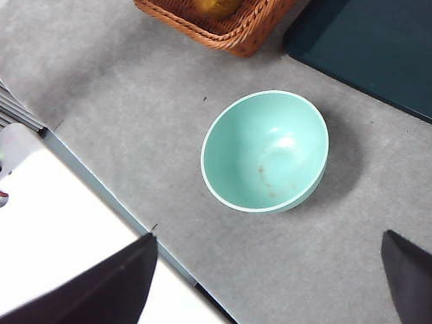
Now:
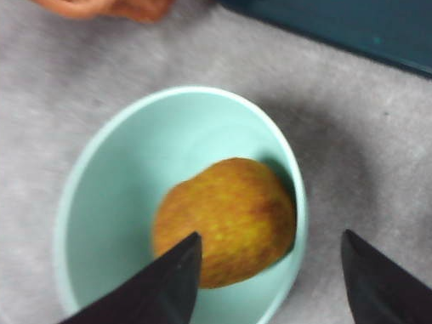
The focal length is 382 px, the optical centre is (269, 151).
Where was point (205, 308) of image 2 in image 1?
[265, 205]
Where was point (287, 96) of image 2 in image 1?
[320, 107]
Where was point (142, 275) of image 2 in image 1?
on the gripper
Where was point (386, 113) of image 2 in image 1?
[372, 122]
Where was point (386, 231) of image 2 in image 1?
[364, 178]
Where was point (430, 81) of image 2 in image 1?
[396, 108]
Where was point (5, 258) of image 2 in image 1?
[134, 180]
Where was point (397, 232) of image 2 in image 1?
[369, 179]
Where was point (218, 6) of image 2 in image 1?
[286, 54]
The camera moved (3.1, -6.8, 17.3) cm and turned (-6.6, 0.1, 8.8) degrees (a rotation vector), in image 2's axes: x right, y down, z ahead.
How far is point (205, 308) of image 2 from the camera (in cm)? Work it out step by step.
In image 1: (265, 205)
Lens distortion: small
Corrected for the turn = (265, 205) rotated by (6.6, -0.1, -8.8) degrees = (269, 161)
Disparity in y = 161 - 308 = -147 px
Pixels from centre = 161 - 151 = 10 px
Depth = (focal length * move down - pixels from centre * move ahead) / disparity = (382 * (-6.8) - 10 * 17.3) / (-147) = (-2597.6 - 173) / (-147) = -2770.6 / (-147) = 18.8 cm
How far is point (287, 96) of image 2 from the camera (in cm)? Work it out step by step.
In image 1: (320, 107)
Lens distortion: small
Corrected for the turn = (320, 107) rotated by (6.6, -0.1, -8.8) degrees = (309, 54)
Disparity in y = 54 - 96 = -42 px
Pixels from centre = 54 - 151 = -97 px
Depth = (focal length * move down - pixels from centre * move ahead) / disparity = (382 * (-6.8) - (-97) * 17.3) / (-42) = (-2597.6 - (-1678.1)) / (-42) = -919.5 / (-42) = 21.9 cm
